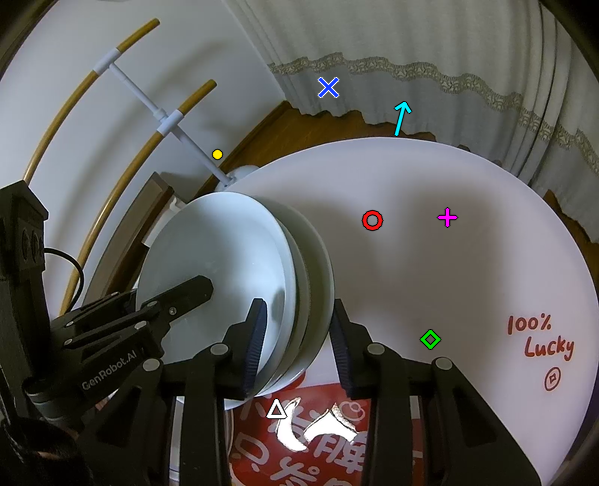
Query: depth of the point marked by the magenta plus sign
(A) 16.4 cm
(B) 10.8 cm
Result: (A)
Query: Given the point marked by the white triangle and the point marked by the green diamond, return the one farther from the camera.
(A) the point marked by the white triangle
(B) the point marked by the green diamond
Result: (A)
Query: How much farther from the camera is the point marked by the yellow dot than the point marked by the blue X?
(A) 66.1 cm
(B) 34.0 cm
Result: (B)
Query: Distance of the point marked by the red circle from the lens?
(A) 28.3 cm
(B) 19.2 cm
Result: (B)
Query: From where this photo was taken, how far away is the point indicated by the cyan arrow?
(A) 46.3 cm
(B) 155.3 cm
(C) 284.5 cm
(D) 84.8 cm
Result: (D)
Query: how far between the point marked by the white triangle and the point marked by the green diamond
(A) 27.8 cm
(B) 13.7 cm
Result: (B)
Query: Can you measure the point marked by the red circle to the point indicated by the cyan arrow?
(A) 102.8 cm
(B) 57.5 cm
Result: (A)
